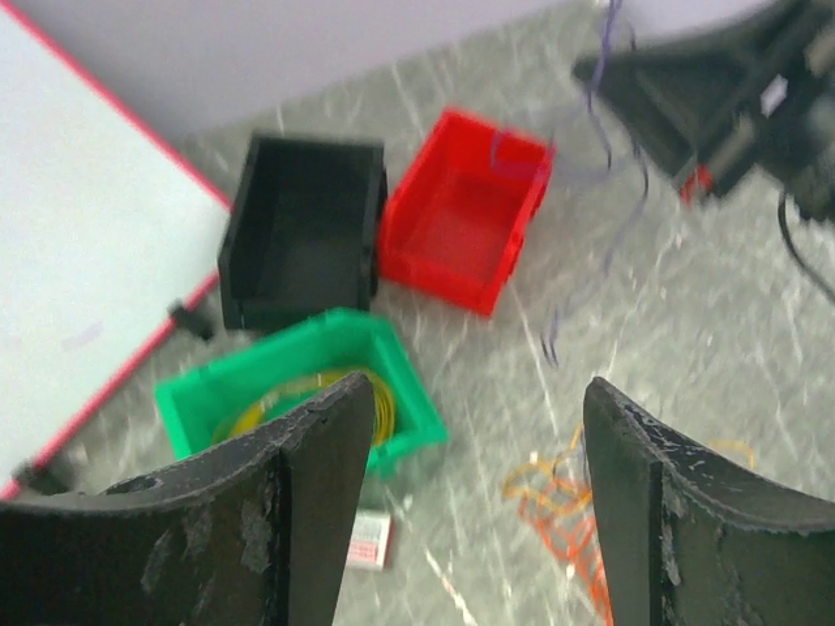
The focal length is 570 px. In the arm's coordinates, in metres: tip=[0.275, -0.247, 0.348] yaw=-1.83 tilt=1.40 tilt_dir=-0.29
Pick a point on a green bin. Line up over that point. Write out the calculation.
Green bin: at (191, 398)
Spot straight below the gripper: (423, 548)
Offset right in the image: about -0.179 m
Offset up in the image: about 0.089 m
Image right, in the arm's axes = (cos(yaw), sin(yaw)) = (cos(-1.83), sin(-1.83)) = (-0.256, -0.967)
Image up, in the arm's axes = (-sin(yaw), cos(yaw)) = (0.967, -0.256)
Move = offset right * image right + offset up * image up = -0.179 * (-0.256, -0.967) + 0.089 * (0.967, -0.256) = (0.132, 0.150) m
New position = tip + move = (0.275, -0.247) + (0.132, 0.150) = (0.407, -0.097) m
Distance to move = sqrt(0.132^2 + 0.150^2) = 0.200 m
Already lined up (within 0.02 m)? 0.200 >= 0.02, so no
